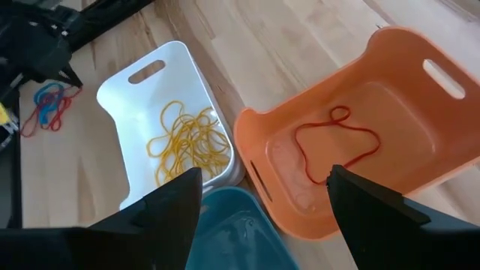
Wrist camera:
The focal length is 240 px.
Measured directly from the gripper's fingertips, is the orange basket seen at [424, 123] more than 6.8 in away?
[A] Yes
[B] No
A
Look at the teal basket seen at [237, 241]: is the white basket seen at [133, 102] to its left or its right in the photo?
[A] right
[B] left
B
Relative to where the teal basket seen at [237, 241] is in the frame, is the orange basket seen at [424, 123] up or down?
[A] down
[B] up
B
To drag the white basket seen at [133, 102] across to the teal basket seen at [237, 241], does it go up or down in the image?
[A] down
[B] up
A
